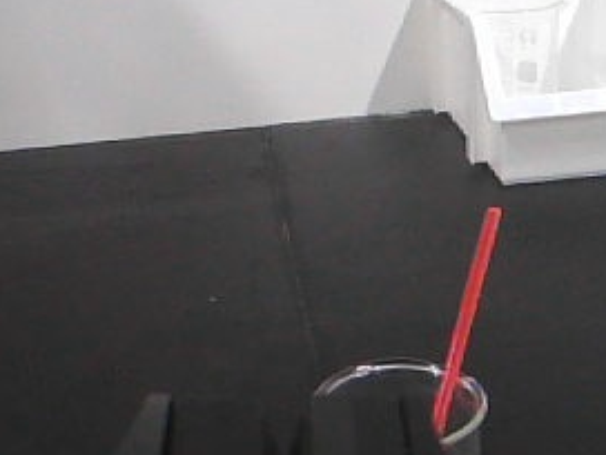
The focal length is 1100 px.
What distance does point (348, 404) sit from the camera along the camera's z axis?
4.25 inches

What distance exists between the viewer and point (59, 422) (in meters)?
0.514

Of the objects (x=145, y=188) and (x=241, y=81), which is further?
(x=241, y=81)

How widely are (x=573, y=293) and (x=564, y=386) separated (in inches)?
3.81

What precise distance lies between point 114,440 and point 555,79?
54.7cm

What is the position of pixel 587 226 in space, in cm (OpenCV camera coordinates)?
(17.5, -0.1, 67.9)

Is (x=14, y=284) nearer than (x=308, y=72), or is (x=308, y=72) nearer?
(x=14, y=284)

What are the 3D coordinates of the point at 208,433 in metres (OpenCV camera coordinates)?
(-0.009, 0.019, 0.104)

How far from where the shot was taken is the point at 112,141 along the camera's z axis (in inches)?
36.26

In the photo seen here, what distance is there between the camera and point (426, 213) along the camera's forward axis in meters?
0.720

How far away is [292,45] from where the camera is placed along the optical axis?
920mm

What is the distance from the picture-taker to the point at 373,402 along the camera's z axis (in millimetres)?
109

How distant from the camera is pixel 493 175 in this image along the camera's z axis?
2.551 ft

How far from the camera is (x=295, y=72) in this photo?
92.8cm

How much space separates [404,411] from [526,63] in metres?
0.821

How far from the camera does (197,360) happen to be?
1.837ft

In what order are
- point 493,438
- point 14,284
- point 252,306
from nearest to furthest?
point 493,438 → point 252,306 → point 14,284

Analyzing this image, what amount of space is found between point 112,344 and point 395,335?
0.149m

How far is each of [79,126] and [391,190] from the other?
303mm

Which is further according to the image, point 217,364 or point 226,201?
point 226,201

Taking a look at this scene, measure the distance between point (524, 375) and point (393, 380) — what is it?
0.487ft

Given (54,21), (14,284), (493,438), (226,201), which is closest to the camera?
(493,438)

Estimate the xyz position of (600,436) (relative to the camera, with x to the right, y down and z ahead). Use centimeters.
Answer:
(12.6, 8.8, 47.1)
